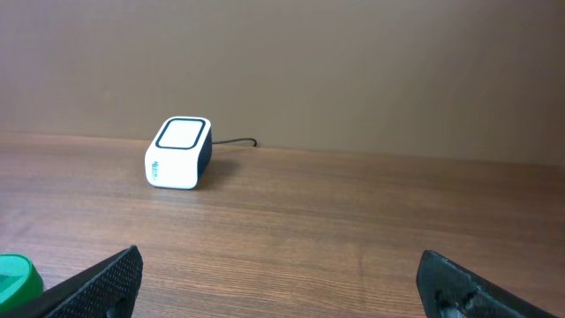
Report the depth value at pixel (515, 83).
Depth: 52.9 centimetres.
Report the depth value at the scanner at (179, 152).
Depth: 46.4 centimetres.
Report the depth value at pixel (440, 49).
Depth: 51.8 centimetres.
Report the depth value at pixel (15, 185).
Depth: 47.9 centimetres.
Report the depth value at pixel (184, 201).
Depth: 44.6 centimetres.
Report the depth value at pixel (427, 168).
Depth: 56.4 centimetres.
